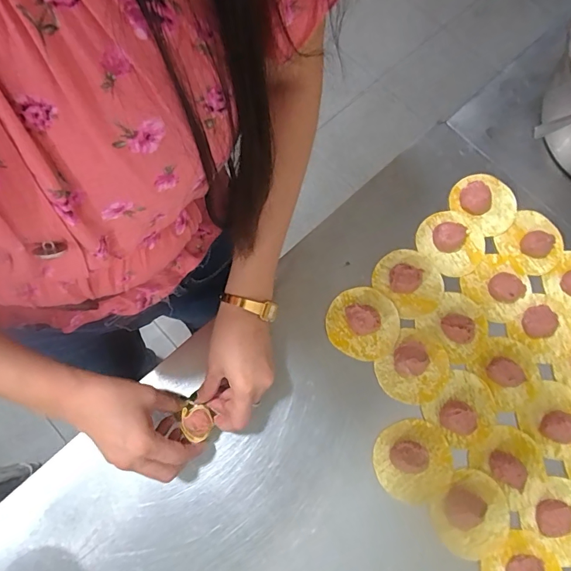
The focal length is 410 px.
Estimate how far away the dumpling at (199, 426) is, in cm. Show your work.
Edges: (197, 404), (197, 443)
Physical size ≈ 4.0 cm
Size in the image = 443 − 404 = 39 px
Depth = focal length × physical size ÷ size in the image = 410 × 4.0 ÷ 39 = 42.1 cm
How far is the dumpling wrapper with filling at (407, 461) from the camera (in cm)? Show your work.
Edges: (412, 418), (412, 503)
Physical size ≈ 9.0 cm
Size in the image = 503 − 418 = 85 px
Depth = focal length × physical size ÷ size in the image = 410 × 9.0 ÷ 85 = 43.4 cm
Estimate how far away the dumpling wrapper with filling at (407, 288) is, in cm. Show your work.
Edges: (383, 256), (433, 311)
Physical size ≈ 9.0 cm
Size in the image = √((433 − 383)² + (311 − 256)²) = 74 px
Depth = focal length × physical size ÷ size in the image = 410 × 9.0 ÷ 74 = 49.9 cm
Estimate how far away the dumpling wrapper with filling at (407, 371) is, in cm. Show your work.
Edges: (437, 339), (389, 396)
Physical size ≈ 8.3 cm
Size in the image = √((437 − 389)² + (396 − 339)²) = 75 px
Depth = focal length × physical size ÷ size in the image = 410 × 8.3 ÷ 75 = 45.4 cm
